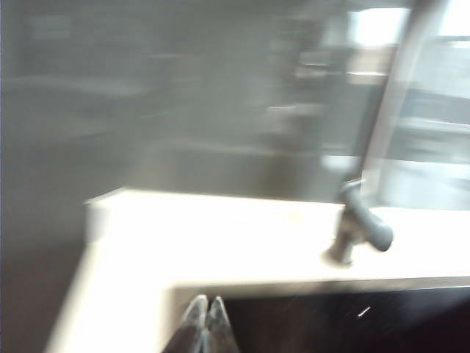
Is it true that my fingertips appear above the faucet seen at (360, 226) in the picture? no
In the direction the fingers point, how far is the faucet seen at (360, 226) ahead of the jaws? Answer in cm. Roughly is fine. ~27cm
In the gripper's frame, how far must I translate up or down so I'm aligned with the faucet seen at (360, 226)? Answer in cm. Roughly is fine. 17cm down
